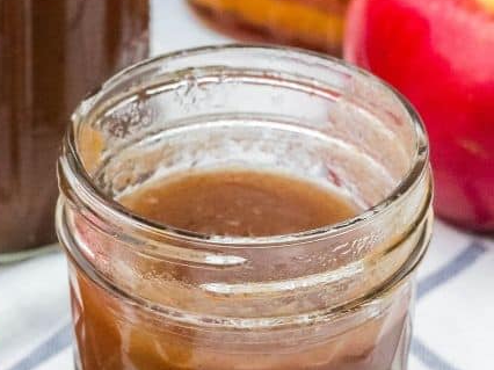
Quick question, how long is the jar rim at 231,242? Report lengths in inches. 2.7
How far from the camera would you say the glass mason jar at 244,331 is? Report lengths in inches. 19.6
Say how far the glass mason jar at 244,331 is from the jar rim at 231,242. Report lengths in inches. 0.8
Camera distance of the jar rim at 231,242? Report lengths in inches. 19.2
